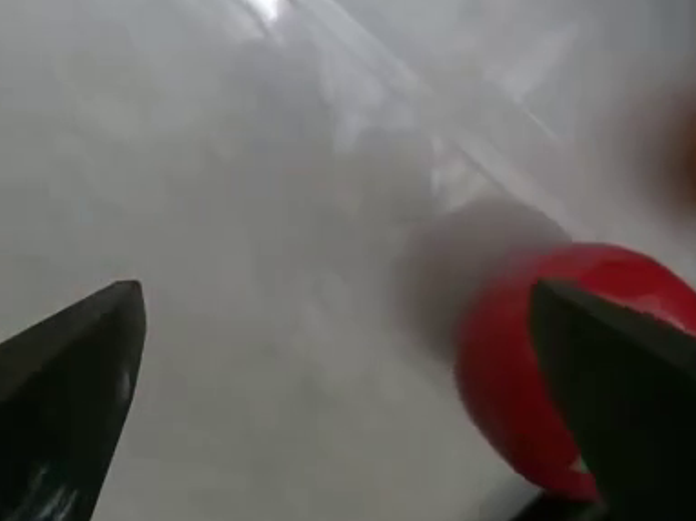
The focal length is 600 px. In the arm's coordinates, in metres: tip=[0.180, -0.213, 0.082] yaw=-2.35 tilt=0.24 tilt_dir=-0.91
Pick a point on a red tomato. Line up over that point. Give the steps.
Red tomato: at (609, 270)
Spot straight below the gripper: (306, 231)
Gap right in the image ≈ 0.076 m
Gap up in the image ≈ -0.003 m
Image right, in the arm's axes = (cos(yaw), sin(yaw)) = (cos(-2.35), sin(-2.35)) = (-0.703, -0.711)
Image up, in the arm's axes = (-sin(yaw), cos(yaw)) = (0.711, -0.703)
Move = gap right · image right + gap up · image up = 0.076 · (-0.703, -0.711) + (-0.003) · (0.711, -0.703) = (-0.056, -0.052) m
New position = tip + move = (0.180, -0.213) + (-0.056, -0.052) = (0.124, -0.265) m
Length of the move = √((-0.056)² + (-0.052)²) = 0.076 m
Already lined up (within 0.02 m)? 0.076 ≥ 0.02, so no
